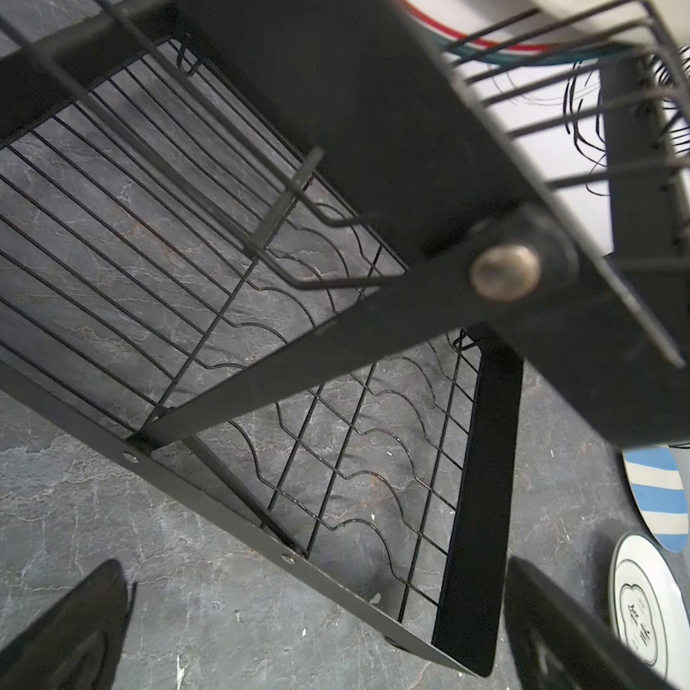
From the wrist camera, does the dish rack near (139, 256) show up left or right of the gripper?
left

Find how much the dish rack near (139, 256) is above or below the end effector axis, per the wrist camera. Report lengths in millimetres. Roughly is fine.
15 up

From the tips of the fingers, how far forward along the approach axis is the dish rack near (139, 256)? Report lengths in millimetres. Roughly is fine.
212

